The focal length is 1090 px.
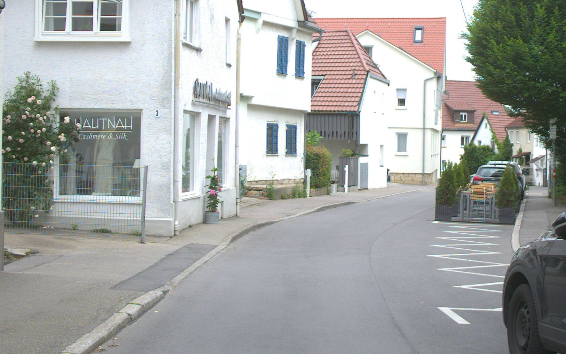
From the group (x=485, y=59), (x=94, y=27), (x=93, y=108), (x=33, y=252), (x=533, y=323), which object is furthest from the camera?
(x=485, y=59)

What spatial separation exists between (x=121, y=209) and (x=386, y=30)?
61.5m

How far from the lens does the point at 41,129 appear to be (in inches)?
782

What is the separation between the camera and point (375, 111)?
53.7 meters

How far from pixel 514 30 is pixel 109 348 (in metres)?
28.7

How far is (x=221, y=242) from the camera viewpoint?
771 inches

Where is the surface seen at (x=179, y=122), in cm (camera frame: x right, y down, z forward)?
(-189, -98, 1994)

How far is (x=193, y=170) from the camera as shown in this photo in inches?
894

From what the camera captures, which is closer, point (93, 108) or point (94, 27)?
point (93, 108)

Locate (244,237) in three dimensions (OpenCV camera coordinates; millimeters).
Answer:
(-708, 1108, 20332)

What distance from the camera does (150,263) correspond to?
16148 mm

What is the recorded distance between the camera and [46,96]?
66.1 ft

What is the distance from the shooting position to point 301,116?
1553 inches

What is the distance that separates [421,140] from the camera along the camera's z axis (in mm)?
72460

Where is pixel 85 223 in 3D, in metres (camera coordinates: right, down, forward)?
(-3.63, 0.86, 20.07)

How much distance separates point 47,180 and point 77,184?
0.86m

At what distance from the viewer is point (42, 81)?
20219 millimetres

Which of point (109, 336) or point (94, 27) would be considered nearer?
point (109, 336)

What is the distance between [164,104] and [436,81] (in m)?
53.8

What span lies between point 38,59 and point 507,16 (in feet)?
63.8

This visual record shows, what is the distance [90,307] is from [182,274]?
402cm

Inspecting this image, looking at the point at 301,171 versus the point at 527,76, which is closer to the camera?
the point at 527,76

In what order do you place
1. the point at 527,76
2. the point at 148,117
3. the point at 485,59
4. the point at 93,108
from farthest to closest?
the point at 485,59, the point at 527,76, the point at 148,117, the point at 93,108
